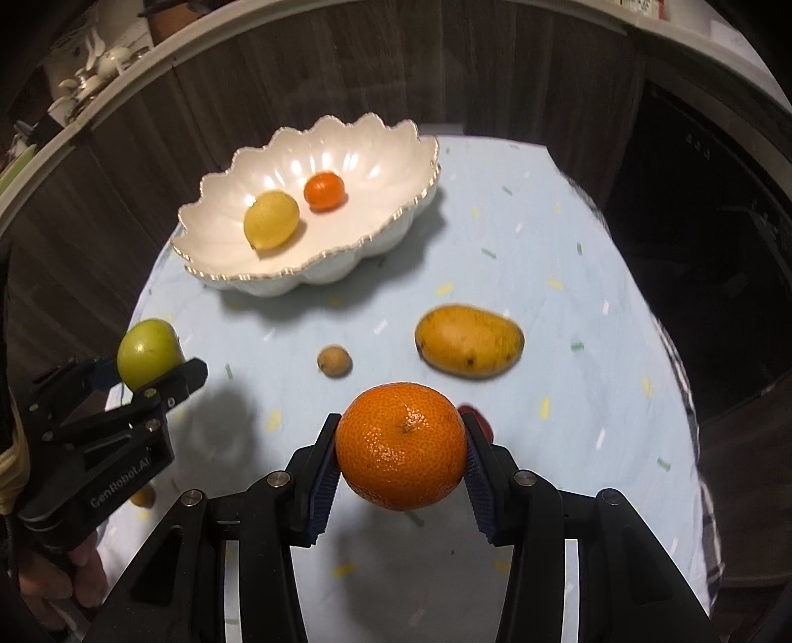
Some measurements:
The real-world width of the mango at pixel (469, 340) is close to five centimetres.
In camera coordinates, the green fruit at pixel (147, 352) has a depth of twelve centimetres.
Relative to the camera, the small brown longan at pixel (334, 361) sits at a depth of twenty-one centimetres.
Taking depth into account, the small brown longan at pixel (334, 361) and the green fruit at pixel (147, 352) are twelve centimetres apart.
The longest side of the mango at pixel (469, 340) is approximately seven centimetres.
